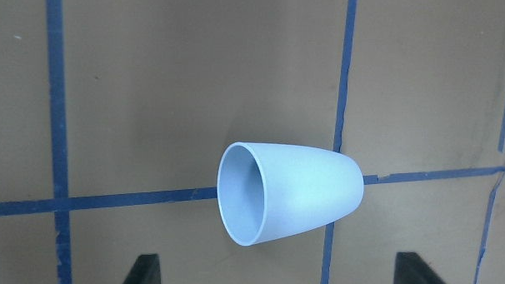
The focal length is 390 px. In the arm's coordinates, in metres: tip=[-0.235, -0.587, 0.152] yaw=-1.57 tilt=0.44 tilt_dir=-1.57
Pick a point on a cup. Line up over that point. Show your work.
Cup: at (279, 190)
Going straight down, the gripper lands at: (174, 179)
Gap right in the picture ~ 0.055 m
Gap up in the picture ~ 0.001 m
Picture right, in the arm's axes = (cos(yaw), sin(yaw)) = (cos(-1.57), sin(-1.57)) = (0.001, -1.000)
Picture up, in the arm's axes = (-sin(yaw), cos(yaw)) = (1.000, 0.001)
Move = gap right * picture right + gap up * picture up = 0.055 * (0.001, -1.000) + 0.001 * (1.000, 0.001) = (0.001, -0.055) m
New position = tip + move = (-0.235, -0.587) + (0.001, -0.055) = (-0.234, -0.642) m
Distance to move = sqrt(0.001**2 + (-0.055)**2) = 0.055 m
Lined up before the move (within 0.02 m)? 0.055 >= 0.02, so no
